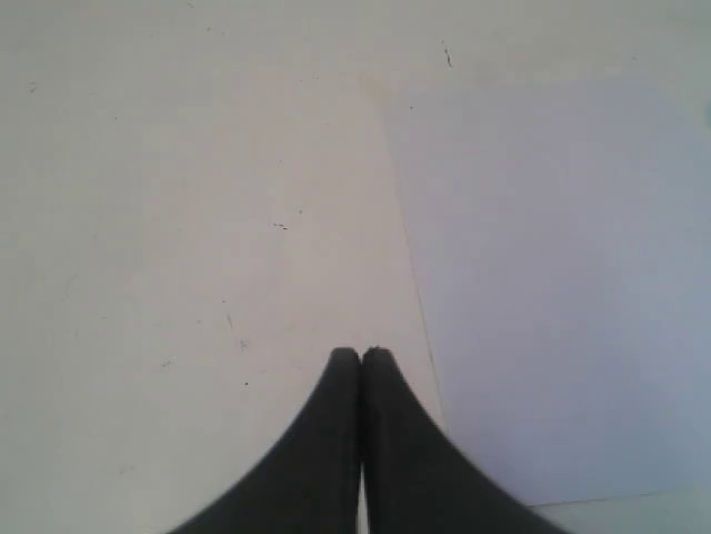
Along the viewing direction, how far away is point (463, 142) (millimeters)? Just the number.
362

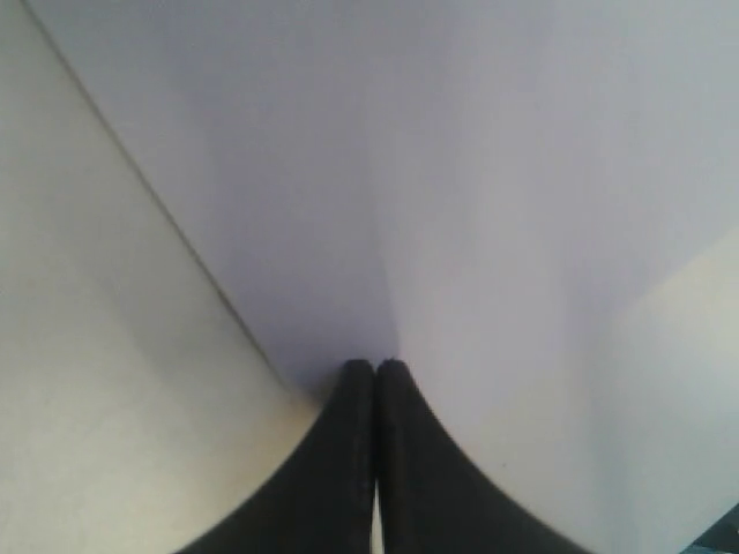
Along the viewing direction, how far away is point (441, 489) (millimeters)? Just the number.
72

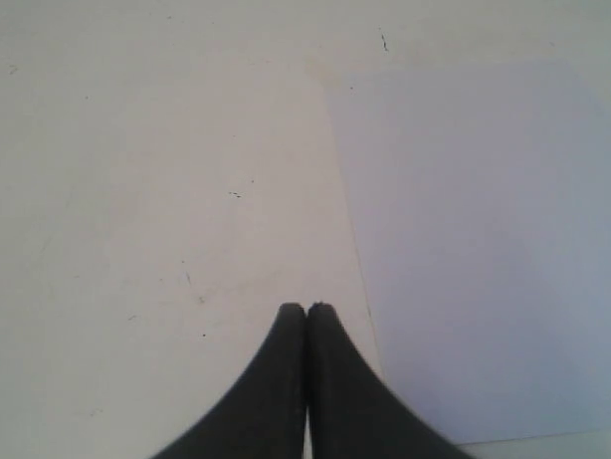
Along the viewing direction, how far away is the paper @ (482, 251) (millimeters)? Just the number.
279

